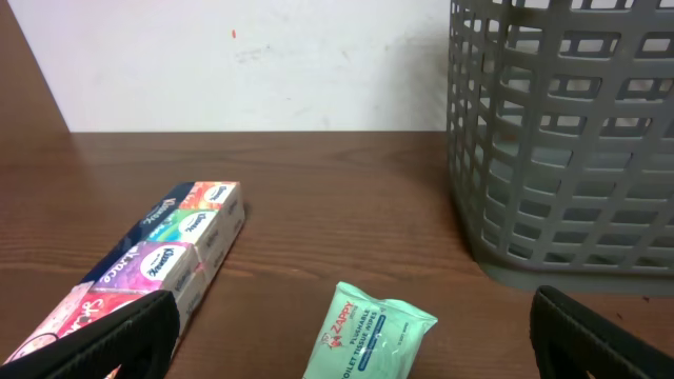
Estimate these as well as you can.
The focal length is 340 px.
i need the depth for pixel (302, 126)
No need to be exact. 62cm.
When you look at this picture and think about how far things are from the camera, which would you say is nearer, pixel (339, 60) or pixel (123, 265)? Pixel (123, 265).
For pixel (211, 123) and pixel (93, 299), how much farther from the camera is the first? No need to be exact. 40cm.
Depth reading at pixel (312, 316)? No need to be exact. 29cm.
What is the Euclidean distance between pixel (53, 300) and pixel (302, 126)? No need to be exact. 43cm.
Give me the depth of pixel (53, 300). No need to be exact. 31cm.
How far apart, point to point, are pixel (211, 123) and pixel (93, 299)? No need to be exact. 45cm.
